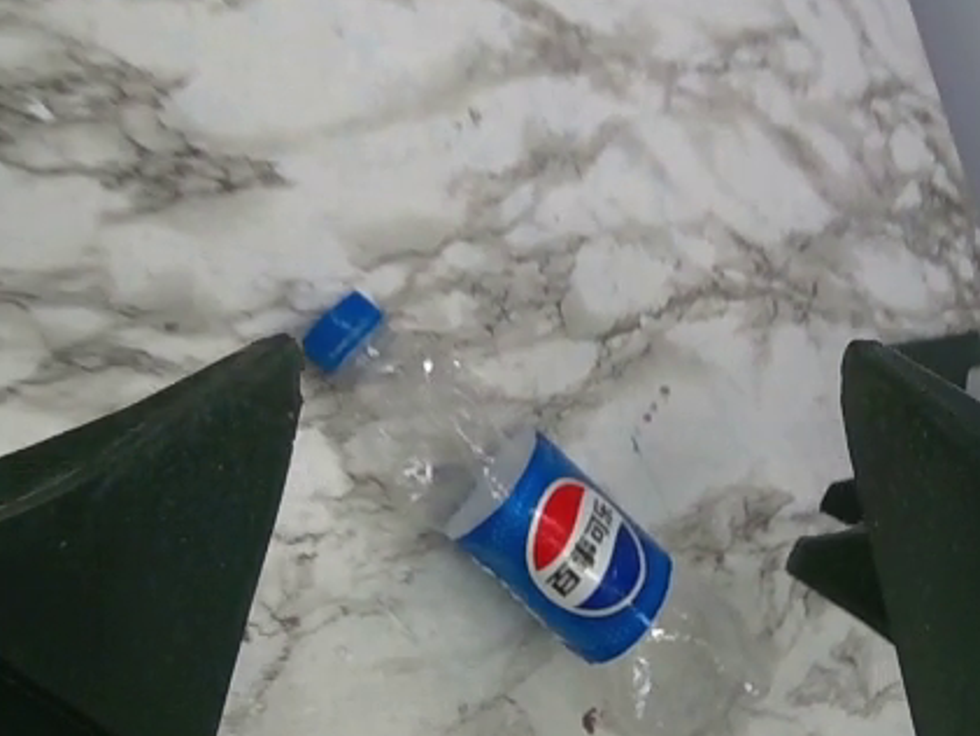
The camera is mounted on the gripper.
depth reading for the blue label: 33.8cm
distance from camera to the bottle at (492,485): 34.8cm
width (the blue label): 4.9cm
